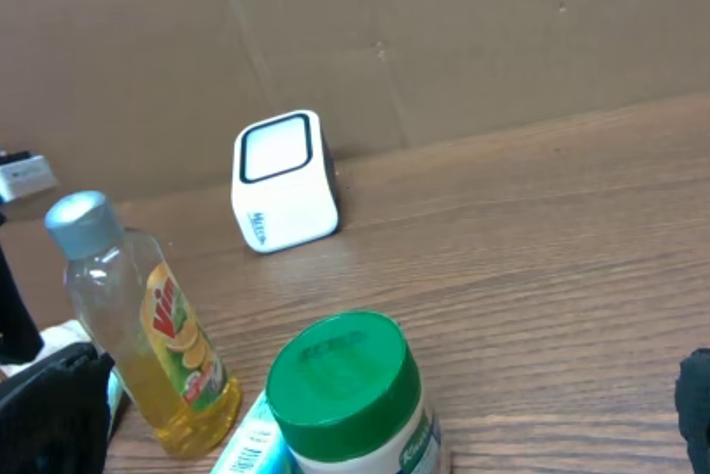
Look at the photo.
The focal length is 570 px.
Operator: pointing at the green-lidded jar at pixel column 345, row 390: required horizontal and vertical move
[centimetres] Number only. Positive means right and up.
Robot: (-2.7, -11.2)
Operator: Given the gripper's current pointing direction, how far ahead of the fingertips is the bottle at pixel column 135, row 312 (centimetres)? Number only.
Robot: 17.0
Operator: Would moving the gripper 5.1 centimeters in its pointing direction leave it still before the green-lidded jar at pixel column 345, row 390?
Robot: Yes
Operator: Lateral offset, tool tip to the bottle at pixel column 135, row 312 (centimetres)? Number only. Positive means right.
Robot: -14.7
